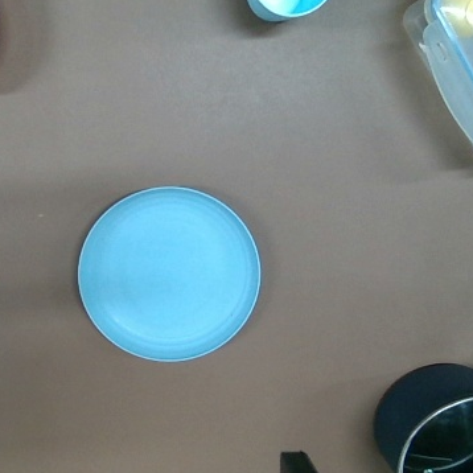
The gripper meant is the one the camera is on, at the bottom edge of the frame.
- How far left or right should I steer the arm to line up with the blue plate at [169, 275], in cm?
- 1.9 cm right
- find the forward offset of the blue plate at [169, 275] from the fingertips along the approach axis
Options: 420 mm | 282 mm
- 420 mm
